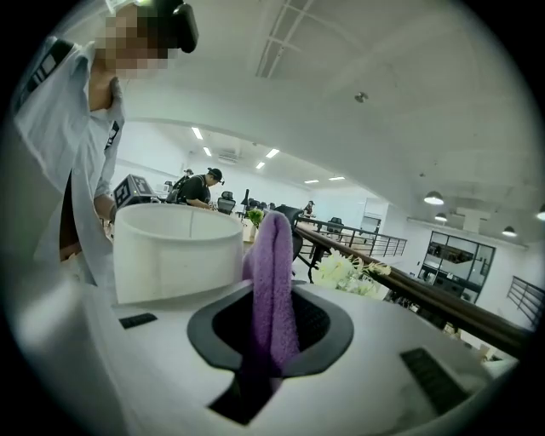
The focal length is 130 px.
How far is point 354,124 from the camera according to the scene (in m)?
2.176

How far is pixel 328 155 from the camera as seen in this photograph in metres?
2.353

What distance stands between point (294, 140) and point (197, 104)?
5.758 feet

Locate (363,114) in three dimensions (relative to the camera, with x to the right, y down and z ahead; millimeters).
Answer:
(1890, -2118, 1959)

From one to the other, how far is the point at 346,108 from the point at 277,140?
1689 millimetres

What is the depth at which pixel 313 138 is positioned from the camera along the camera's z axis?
7.141ft

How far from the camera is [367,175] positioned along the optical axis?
8.927 feet

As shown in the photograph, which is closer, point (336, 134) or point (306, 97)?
point (306, 97)

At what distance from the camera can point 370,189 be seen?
2.922m

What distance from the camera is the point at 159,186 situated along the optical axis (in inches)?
136.85

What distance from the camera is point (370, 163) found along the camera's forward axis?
2.612 metres

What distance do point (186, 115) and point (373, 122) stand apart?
3.671 metres

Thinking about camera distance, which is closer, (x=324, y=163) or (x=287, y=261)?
(x=287, y=261)

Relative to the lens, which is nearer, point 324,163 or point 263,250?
point 263,250

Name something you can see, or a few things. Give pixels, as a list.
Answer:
- fuzzy purple cloth (272, 280)

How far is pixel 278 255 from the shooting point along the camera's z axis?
0.092 meters

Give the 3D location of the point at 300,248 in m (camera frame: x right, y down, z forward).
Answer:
(0.145, 0.181, 0.678)

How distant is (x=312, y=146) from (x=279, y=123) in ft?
2.454
